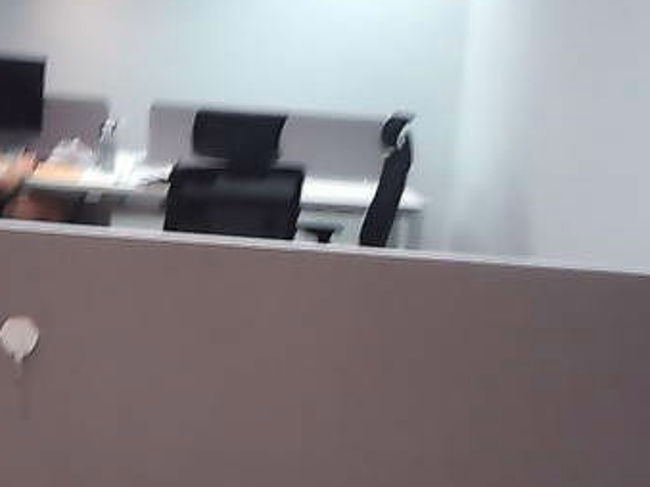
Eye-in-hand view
the surface at (311, 156) to the surface at (58, 208) depth separation (centimeters):
72
the surface at (290, 33) to the surface at (112, 200) depth separation (centimeters):
75
the surface at (116, 152) to the surface at (486, 181) depth separation (centimeters):
62
the surface at (296, 81) depth value (centimeters):
400
the surface at (58, 208) → the surface at (486, 181) length (centimeters):
164
spatial distance the surface at (116, 152) to the surface at (112, 200) (centimeters):
91
